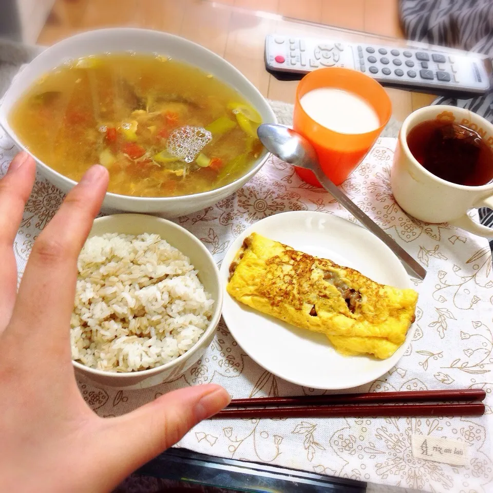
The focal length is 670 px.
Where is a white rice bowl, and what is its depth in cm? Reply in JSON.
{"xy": [136, 304], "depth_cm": 45.7}
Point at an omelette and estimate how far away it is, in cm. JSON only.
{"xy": [322, 297], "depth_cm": 49.6}
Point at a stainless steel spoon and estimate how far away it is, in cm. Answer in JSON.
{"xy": [309, 160], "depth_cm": 55.2}
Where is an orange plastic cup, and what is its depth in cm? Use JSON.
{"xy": [333, 141], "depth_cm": 53.9}
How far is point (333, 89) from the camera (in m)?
0.575
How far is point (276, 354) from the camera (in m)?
0.478
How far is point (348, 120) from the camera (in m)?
0.559
